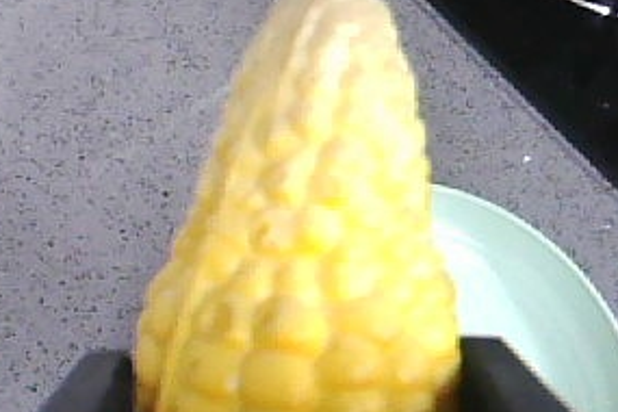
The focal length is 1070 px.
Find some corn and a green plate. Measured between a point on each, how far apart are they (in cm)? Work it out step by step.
Corn: pixel (298, 335), depth ≈ 9.9 cm
Green plate: pixel (523, 295), depth ≈ 48.3 cm
Offset in the image plane ≈ 11.6 cm
Depth offset = 48.3 - 9.9 = 38.4 cm
Total distance = sqrt(offset in the image plane^2 + depth offset^2) = sqrt(11.6^2 + 38.4^2) = 40.1 cm
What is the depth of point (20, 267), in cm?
45.1
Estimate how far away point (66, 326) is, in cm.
44.2
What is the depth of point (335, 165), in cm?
10.3
